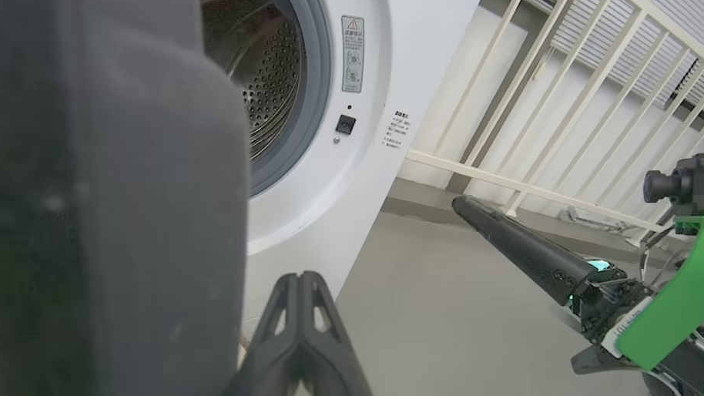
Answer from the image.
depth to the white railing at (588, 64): 1.37 m.
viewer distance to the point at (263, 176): 0.47 m.
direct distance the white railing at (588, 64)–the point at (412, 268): 0.93 m.
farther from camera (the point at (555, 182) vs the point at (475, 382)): The point at (555, 182).
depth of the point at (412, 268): 1.15 m.
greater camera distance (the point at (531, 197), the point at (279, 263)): The point at (531, 197).
